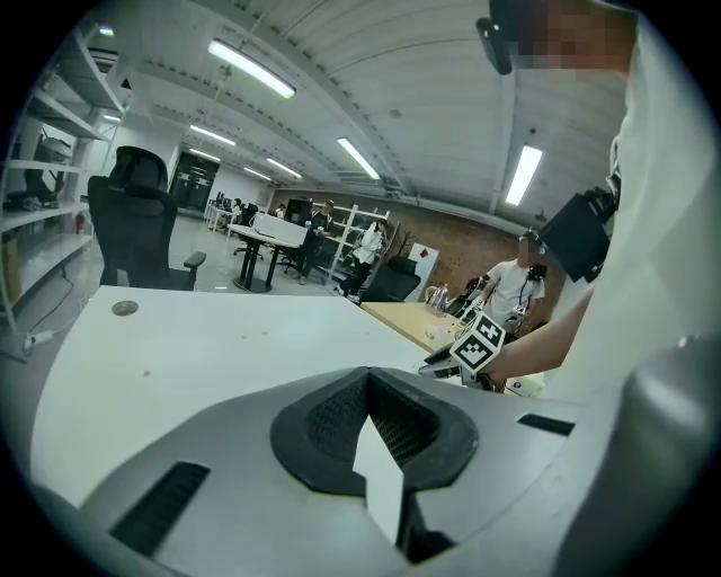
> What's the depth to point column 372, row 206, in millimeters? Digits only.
4426
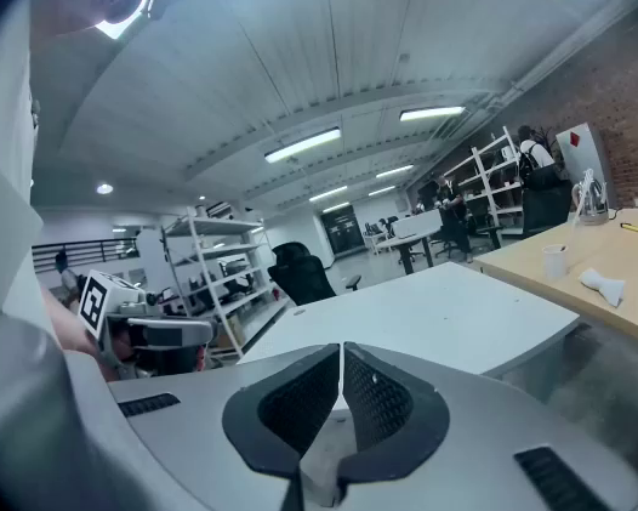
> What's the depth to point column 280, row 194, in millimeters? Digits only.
4918
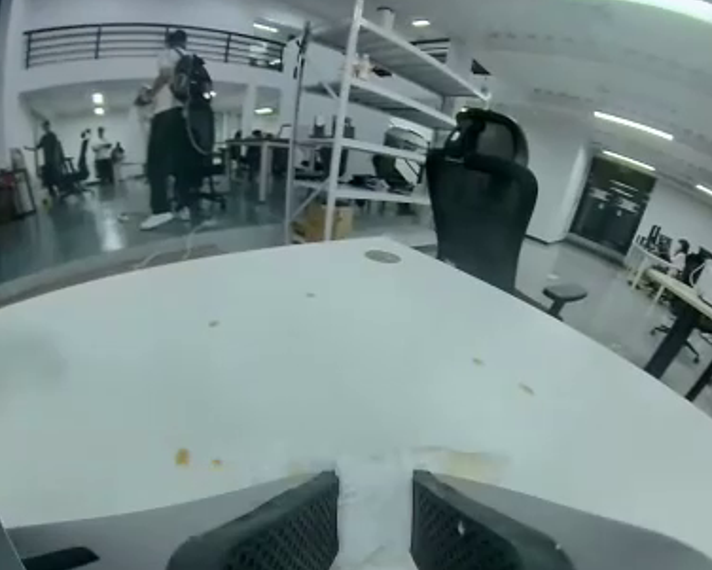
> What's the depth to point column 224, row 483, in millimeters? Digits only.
111
